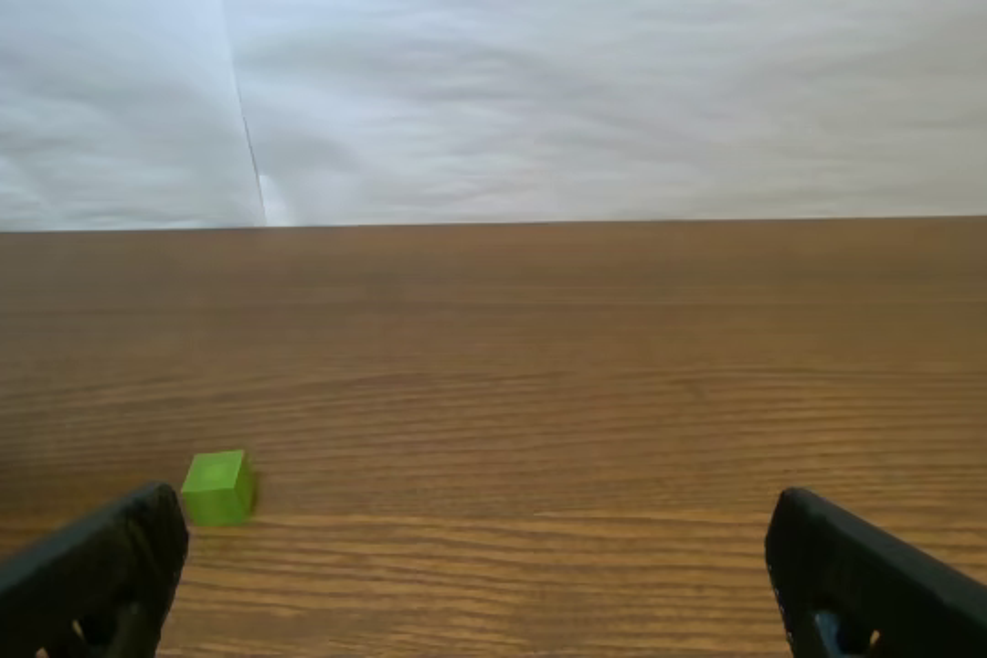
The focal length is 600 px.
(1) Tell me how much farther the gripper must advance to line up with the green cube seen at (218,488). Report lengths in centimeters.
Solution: ~14.8 cm
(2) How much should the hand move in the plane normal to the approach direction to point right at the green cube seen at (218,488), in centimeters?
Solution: 12.8 cm left; 13.2 cm down
